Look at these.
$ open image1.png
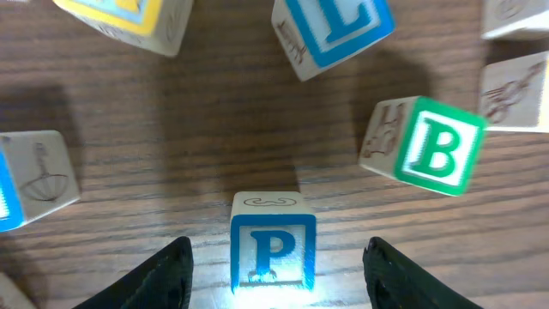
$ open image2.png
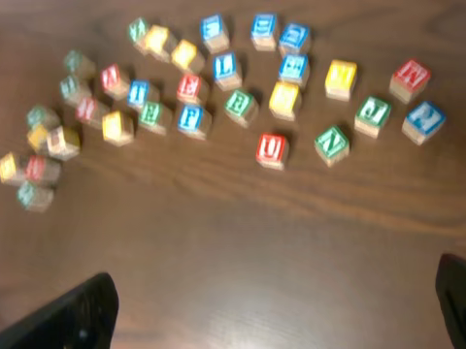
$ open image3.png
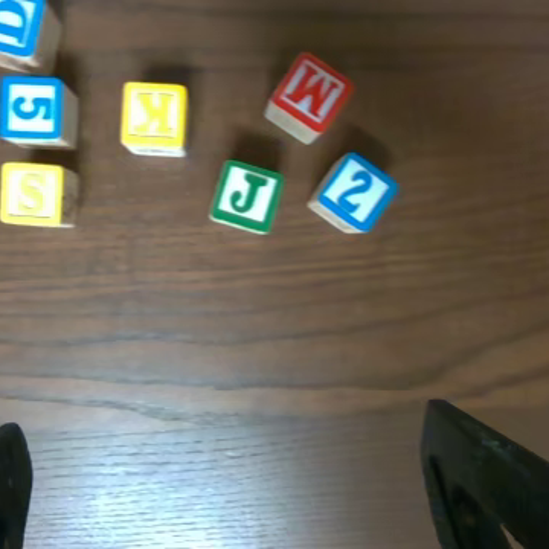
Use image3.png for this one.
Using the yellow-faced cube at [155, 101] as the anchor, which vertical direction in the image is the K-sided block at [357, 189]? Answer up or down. Down
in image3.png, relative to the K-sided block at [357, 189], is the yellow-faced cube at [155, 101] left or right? Left
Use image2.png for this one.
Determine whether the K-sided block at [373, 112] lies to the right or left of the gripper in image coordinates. Right
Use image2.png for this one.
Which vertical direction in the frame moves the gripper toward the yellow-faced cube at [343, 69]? Up
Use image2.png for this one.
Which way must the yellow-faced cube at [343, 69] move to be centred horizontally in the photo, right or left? Left
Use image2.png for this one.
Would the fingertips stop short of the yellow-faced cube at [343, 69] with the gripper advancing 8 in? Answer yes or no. Yes
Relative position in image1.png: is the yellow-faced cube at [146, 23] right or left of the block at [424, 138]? Left
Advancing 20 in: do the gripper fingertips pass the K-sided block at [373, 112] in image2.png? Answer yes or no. Yes
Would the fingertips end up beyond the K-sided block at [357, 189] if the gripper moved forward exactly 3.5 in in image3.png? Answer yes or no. No
